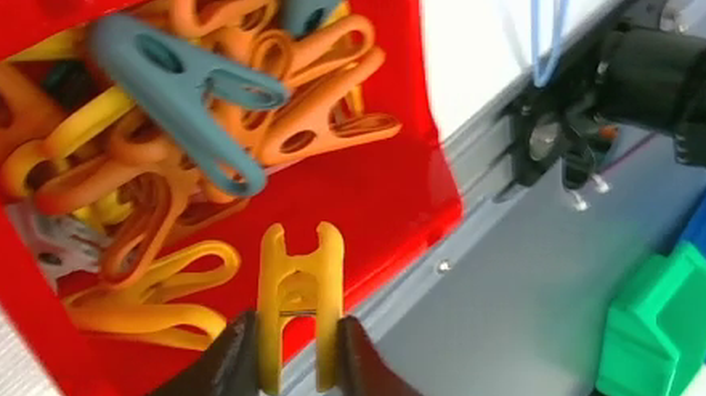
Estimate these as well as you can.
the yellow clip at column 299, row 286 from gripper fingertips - 13 mm.
